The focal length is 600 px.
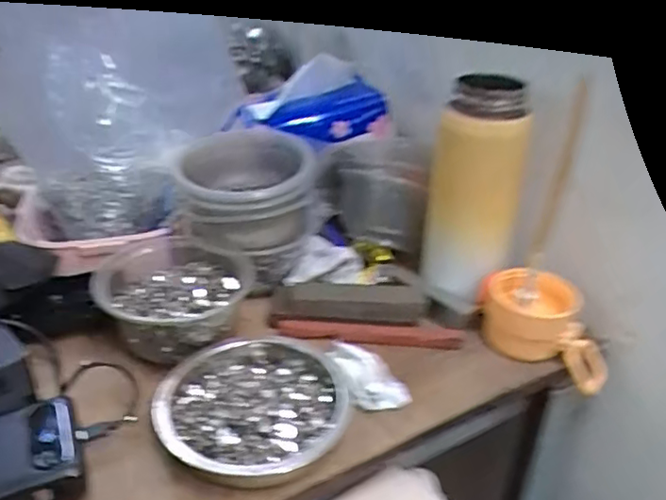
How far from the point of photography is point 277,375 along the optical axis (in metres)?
0.42

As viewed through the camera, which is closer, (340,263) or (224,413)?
(224,413)

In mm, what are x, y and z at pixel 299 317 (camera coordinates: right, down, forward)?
(-28, 56, 494)

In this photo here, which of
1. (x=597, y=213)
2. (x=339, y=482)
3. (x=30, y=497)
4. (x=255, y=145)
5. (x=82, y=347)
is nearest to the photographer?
(x=30, y=497)

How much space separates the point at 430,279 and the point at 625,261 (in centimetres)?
15.2

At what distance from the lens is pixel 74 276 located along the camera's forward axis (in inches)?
20.03

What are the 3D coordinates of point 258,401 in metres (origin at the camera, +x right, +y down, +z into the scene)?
(-0.048, 0.097, 0.382)

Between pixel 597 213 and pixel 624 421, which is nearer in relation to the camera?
pixel 597 213

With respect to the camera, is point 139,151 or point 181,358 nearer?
point 181,358

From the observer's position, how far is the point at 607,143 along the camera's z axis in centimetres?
39.4

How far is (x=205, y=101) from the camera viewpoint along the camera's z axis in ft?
2.21

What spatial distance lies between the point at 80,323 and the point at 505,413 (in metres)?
0.35

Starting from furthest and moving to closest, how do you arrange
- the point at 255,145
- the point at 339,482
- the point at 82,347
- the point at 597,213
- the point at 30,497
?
the point at 255,145, the point at 82,347, the point at 597,213, the point at 339,482, the point at 30,497

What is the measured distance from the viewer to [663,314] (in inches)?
18.81

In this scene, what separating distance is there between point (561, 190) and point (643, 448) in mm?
262

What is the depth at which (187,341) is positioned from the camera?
0.44 meters

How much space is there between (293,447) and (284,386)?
0.165ft

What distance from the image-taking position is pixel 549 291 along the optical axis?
46.8cm

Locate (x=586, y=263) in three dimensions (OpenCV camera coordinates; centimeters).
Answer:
(19.3, 1.0, 45.6)

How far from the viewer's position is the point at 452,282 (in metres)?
0.51

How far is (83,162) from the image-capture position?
1.833ft

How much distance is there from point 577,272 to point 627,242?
0.04 m

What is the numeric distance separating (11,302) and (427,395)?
333 mm
